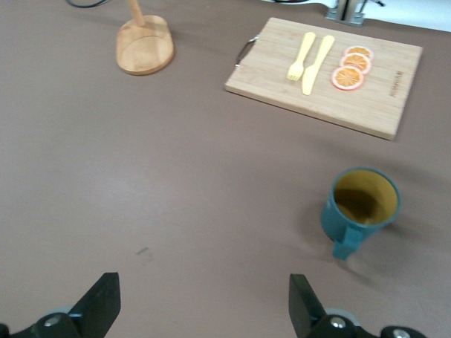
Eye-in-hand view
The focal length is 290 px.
- Are my finger tips less than 80 cm off from the cup at pixel (362, 203)?
- yes
